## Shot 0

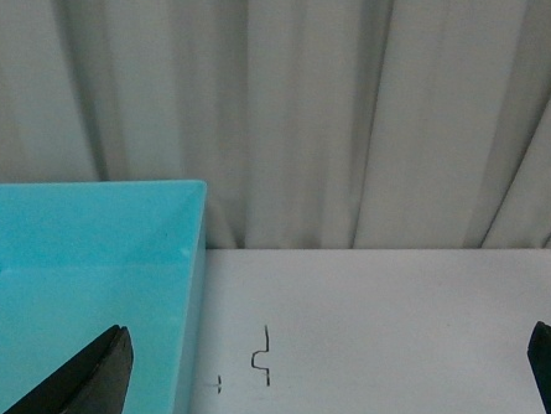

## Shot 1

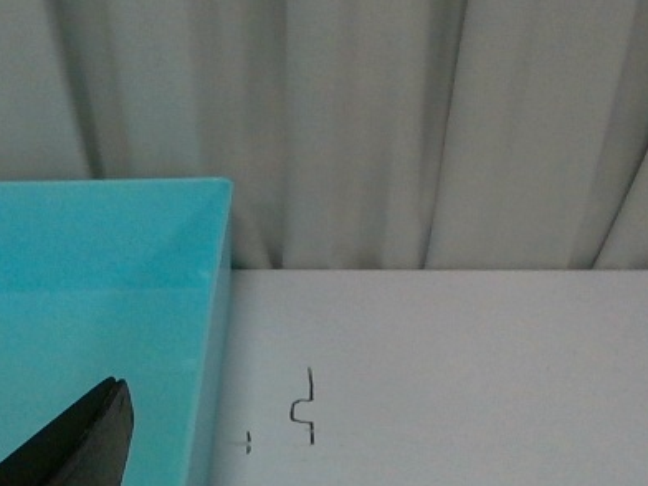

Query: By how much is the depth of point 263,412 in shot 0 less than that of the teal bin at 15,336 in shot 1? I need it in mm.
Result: 113 millimeters
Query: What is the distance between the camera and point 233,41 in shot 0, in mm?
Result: 464 millimeters
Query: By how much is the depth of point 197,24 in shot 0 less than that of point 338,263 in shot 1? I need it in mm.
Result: 141 millimeters
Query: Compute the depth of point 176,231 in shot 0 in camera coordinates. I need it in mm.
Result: 526 millimeters
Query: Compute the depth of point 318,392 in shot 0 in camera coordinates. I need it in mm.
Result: 405 millimeters
